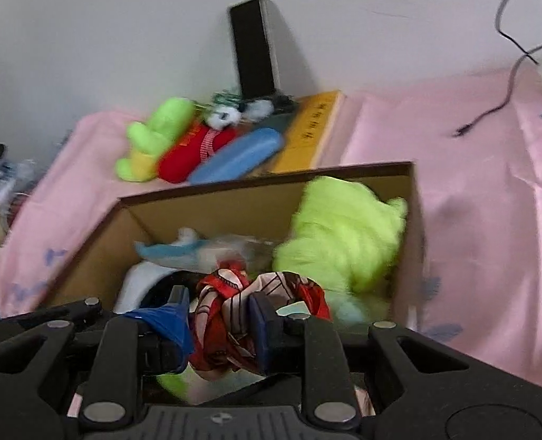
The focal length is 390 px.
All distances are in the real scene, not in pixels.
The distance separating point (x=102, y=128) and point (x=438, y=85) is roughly 67.2cm.
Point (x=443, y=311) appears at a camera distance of 28.8cm.
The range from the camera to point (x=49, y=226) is 67.7cm.
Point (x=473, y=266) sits 30.3cm from the camera.
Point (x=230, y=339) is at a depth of 11.8cm.
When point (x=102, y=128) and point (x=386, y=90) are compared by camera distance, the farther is point (x=102, y=128).
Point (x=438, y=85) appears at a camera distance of 52.9cm.
